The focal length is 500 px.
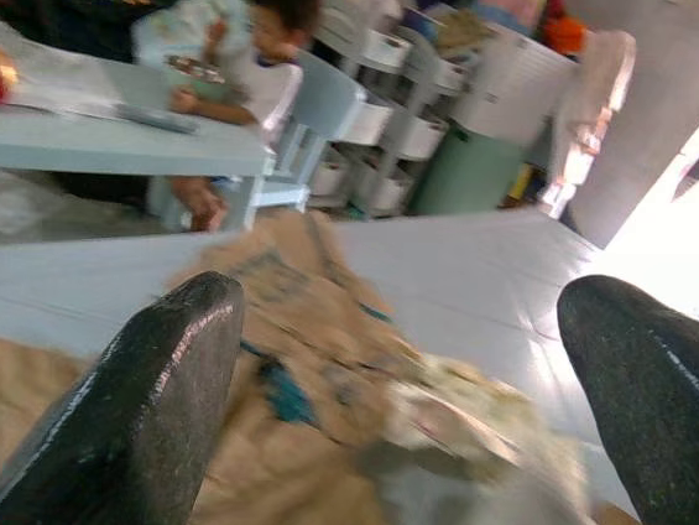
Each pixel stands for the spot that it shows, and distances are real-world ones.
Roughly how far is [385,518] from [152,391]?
5.72 inches

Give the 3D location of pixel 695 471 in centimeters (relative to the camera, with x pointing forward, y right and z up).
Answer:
(6.5, 4.5, -2.7)

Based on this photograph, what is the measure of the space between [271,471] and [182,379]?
0.112 m

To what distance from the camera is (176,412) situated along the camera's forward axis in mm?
68

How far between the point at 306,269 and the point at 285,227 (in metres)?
0.031

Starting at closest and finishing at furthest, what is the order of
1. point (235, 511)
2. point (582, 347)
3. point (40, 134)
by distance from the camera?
point (582, 347) < point (235, 511) < point (40, 134)

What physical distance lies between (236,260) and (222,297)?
6.74 inches

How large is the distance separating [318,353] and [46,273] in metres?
0.133

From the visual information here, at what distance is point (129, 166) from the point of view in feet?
3.083

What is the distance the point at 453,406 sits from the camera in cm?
21.2

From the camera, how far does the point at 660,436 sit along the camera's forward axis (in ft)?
0.234

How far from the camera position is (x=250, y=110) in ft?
4.122

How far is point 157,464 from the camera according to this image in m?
0.064

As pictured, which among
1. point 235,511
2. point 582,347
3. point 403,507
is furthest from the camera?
point 403,507

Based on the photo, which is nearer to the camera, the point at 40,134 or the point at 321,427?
the point at 321,427

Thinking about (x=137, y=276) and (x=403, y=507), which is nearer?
(x=403, y=507)

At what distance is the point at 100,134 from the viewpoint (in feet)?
3.095

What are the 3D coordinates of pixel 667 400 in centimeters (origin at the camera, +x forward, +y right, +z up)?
(6.9, 4.4, -1.9)

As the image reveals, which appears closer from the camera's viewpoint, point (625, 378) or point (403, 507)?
point (625, 378)

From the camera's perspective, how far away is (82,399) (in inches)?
2.41

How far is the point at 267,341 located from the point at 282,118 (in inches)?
46.79

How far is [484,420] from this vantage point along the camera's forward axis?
0.238m

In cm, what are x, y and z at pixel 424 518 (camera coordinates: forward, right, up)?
(18.2, 2.7, -9.2)
